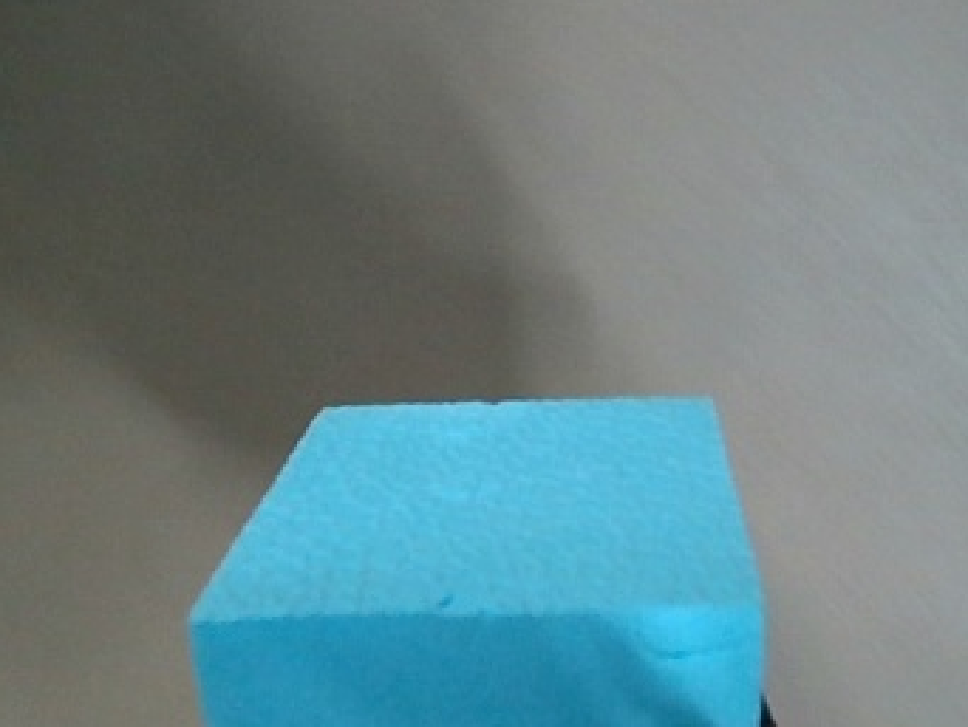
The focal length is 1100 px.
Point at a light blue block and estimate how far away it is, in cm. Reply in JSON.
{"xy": [479, 637], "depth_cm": 10.9}
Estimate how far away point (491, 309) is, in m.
0.24
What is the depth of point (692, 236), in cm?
23.2
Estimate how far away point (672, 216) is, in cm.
23.1
